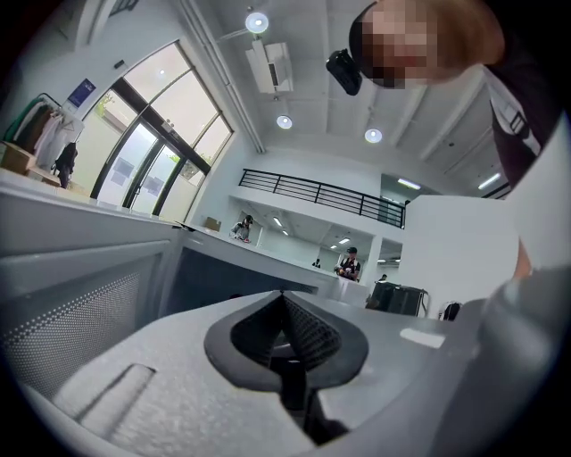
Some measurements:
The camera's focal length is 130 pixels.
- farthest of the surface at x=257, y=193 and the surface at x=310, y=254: The surface at x=310, y=254.
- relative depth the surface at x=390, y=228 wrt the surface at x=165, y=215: 2.2 ft.
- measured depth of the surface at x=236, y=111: 11.2 ft.
